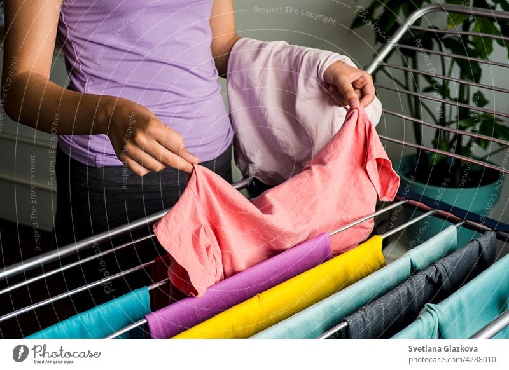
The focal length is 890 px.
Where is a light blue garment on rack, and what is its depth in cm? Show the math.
Position in the image: (364, 290)
Edge pixels: (253, 336), (455, 237)
Apparent size = √((455 - 253)² + (336 - 237)²) = 225 px
Real size ≈ 35.7 cm
Distance from the camera = focal length · real size / apparent size = 890 · 35.7 / 225 = 141.2 cm
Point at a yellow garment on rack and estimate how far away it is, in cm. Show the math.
Position in the image: (291, 295)
Edge pixels: (173, 337), (381, 253)
Apparent size = √((381 - 173)² + (337 - 253)²) = 224 px
Real size ≈ 35.1 cm
Distance from the camera = focal length · real size / apparent size = 890 · 35.1 / 224 = 139.5 cm
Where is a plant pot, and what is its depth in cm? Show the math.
Position in the image: (448, 196)
Edge pixels: (401, 185), (490, 209)
Apparent size = √((490 - 401)² + (209 - 185)²) = 92 px
Real size ≈ 26.7 cm
Distance from the camera = focal length · real size / apparent size = 890 · 26.7 / 92 = 258.3 cm
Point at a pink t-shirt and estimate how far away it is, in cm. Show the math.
Position in the image: (278, 212)
Edge pixels: (169, 253), (390, 164)
Apparent size = √((390 - 169)² + (253 - 164)²) = 238 px
Real size ≈ 40.0 cm
Distance from the camera = focal length · real size / apparent size = 890 · 40.0 / 238 = 149.6 cm
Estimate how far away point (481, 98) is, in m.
2.651
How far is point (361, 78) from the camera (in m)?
1.596
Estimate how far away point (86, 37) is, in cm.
156.0
